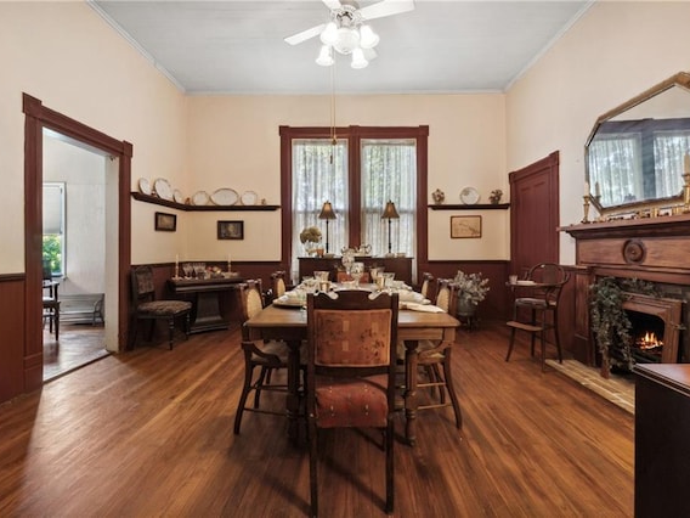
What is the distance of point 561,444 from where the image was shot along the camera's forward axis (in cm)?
217

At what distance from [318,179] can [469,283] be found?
9.71ft

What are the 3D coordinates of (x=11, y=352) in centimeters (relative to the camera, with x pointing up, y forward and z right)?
(-76, 292, -271)

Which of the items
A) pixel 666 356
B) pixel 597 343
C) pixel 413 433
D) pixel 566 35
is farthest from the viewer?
pixel 566 35

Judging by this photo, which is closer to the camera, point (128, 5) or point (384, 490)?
point (384, 490)

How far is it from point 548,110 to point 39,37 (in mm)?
5560

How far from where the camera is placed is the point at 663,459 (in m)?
1.02

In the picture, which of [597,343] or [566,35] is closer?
[597,343]

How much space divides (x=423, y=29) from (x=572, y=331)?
13.0 feet

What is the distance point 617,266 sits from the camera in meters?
3.20

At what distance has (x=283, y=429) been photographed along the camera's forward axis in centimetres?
243

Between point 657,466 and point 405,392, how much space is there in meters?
1.32

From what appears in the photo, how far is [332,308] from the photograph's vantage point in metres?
1.62

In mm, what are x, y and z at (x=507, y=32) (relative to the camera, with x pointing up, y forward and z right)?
(2769, 4291, 1987)

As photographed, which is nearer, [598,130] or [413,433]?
[413,433]

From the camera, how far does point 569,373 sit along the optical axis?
338 cm

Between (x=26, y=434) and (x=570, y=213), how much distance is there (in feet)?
17.6

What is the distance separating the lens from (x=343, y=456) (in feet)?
6.84

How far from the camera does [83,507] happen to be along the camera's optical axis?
1.69m

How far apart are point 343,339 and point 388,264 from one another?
3758mm

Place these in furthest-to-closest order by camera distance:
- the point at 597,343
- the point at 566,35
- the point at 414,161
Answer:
the point at 414,161 > the point at 566,35 > the point at 597,343

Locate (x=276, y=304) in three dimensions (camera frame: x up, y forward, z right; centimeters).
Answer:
(-33, 258, -50)

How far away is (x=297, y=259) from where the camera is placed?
5976 mm
